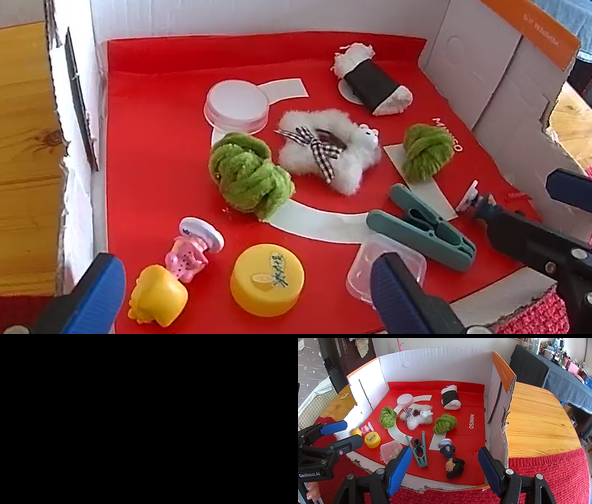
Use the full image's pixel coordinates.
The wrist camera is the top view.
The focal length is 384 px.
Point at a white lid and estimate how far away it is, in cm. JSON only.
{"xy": [237, 108], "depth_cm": 22.6}
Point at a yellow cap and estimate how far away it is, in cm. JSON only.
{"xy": [268, 280], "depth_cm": 14.6}
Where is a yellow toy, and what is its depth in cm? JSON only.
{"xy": [159, 296], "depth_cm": 13.2}
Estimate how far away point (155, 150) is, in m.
0.208
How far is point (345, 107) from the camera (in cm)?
25.9
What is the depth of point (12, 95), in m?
0.236
